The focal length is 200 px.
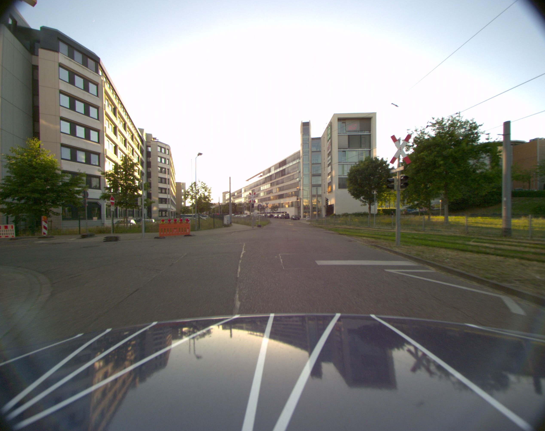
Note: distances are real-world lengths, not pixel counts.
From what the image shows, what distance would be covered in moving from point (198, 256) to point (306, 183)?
5213cm

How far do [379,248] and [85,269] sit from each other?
1106 centimetres

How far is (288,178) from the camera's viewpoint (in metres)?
77.2

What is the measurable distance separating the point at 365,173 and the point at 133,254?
3203cm

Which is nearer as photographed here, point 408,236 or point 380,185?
point 408,236

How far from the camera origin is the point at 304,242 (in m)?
10.9

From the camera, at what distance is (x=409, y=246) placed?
887cm

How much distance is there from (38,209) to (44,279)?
17.6m

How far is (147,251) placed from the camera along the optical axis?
9.30 meters

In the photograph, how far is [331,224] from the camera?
25026 millimetres

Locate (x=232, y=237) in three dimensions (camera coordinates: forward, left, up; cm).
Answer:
(1428, 293, -161)

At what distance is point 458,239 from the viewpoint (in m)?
11.0

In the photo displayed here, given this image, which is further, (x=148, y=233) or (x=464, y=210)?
(x=464, y=210)

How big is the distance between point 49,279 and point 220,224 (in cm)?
1827

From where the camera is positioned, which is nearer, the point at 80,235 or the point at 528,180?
the point at 80,235

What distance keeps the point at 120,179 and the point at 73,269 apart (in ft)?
48.9

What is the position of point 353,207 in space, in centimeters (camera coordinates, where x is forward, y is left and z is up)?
(4493, -1874, 184)

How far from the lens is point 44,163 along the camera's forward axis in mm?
19144

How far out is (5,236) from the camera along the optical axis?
13756mm

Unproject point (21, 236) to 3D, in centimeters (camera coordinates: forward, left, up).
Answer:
(1590, 2043, -168)

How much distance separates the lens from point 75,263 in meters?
7.32

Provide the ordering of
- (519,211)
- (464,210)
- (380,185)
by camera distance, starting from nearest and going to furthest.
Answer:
1. (380,185)
2. (519,211)
3. (464,210)

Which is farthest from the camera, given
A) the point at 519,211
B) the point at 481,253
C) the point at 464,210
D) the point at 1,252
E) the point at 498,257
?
the point at 464,210
